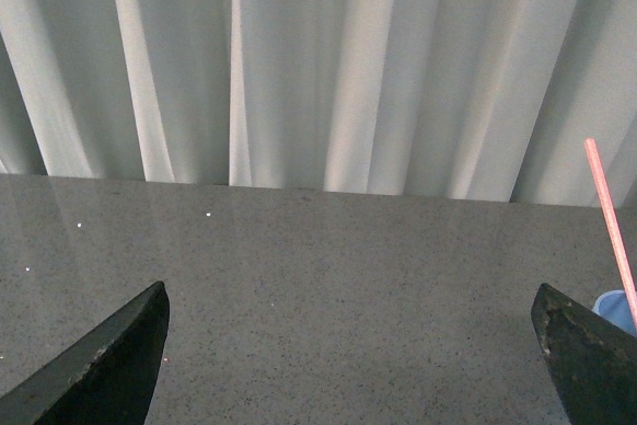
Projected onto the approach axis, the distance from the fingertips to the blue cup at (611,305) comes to 0.19 metres.
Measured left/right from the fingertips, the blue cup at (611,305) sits 0.24 metres right.
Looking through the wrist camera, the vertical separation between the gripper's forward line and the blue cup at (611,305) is 0.18 metres down.
